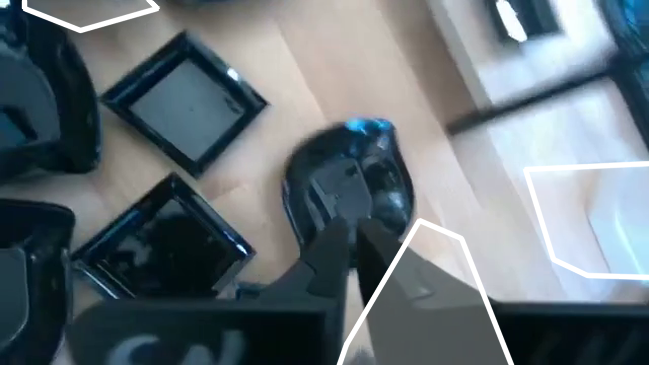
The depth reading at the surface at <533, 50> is 0.268 metres.
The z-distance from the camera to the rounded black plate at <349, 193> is 0.195 metres.
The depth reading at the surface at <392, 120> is 0.252 metres.
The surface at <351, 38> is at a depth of 0.253 metres.
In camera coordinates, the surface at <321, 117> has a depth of 0.230 metres.
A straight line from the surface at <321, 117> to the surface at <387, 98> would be 0.060 metres long.
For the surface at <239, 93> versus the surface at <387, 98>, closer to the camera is the surface at <239, 93>.
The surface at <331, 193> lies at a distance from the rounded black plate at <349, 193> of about 0.011 metres.
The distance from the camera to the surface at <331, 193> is 0.192 metres.
